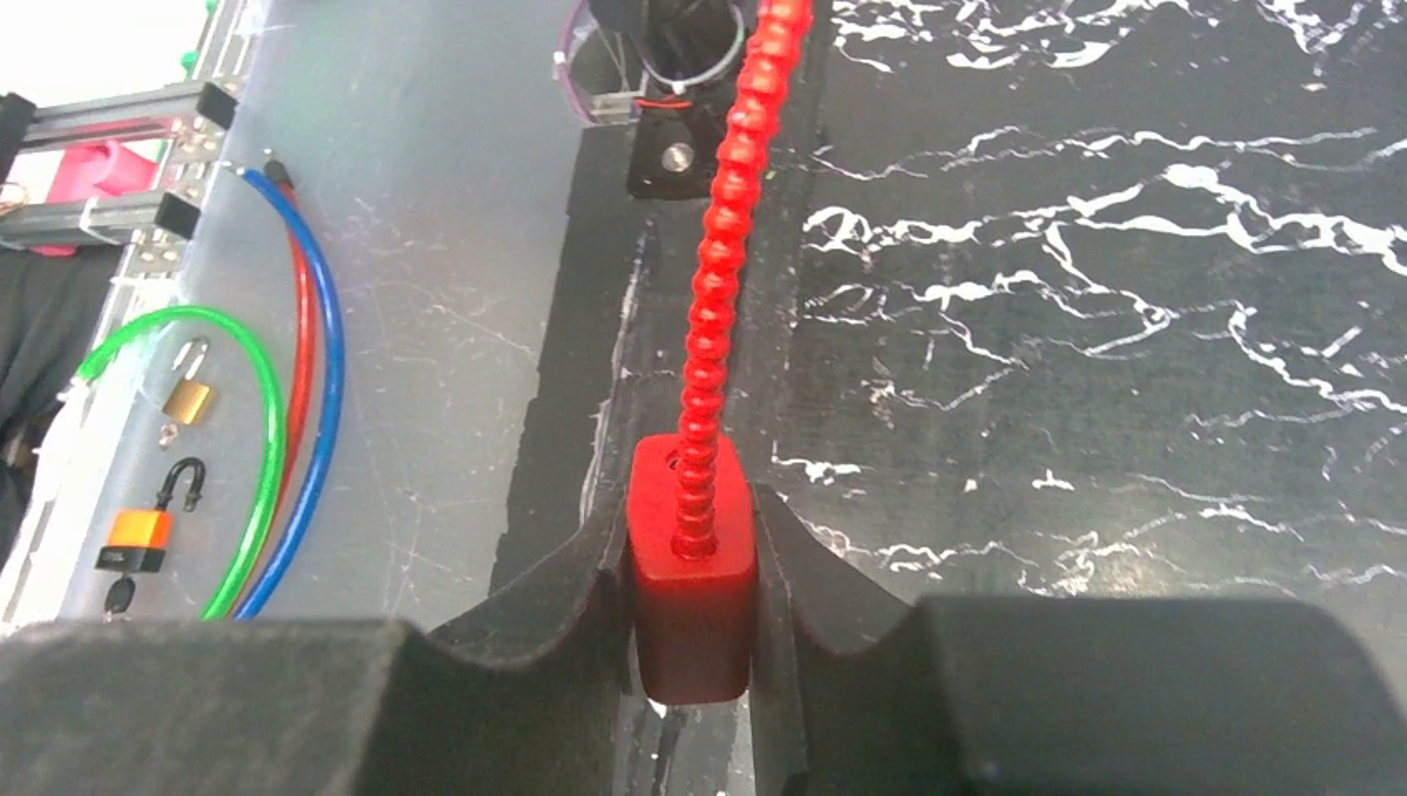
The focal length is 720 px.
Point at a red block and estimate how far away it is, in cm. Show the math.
Pixel: (696, 596)
Endpoints: (634, 573), (755, 563)
Size in pixels = √((755 − 634)² + (573 − 563)²) = 121 px
Physical size ≈ 1.7 cm
Distance from the camera = focal length × physical size / size in pixels = 720 × 1.7 / 121 = 10.1 cm
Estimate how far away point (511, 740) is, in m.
0.053
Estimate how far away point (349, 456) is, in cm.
47.7
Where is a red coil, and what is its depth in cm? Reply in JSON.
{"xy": [725, 236], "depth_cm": 8.2}
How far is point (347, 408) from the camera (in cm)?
48.9
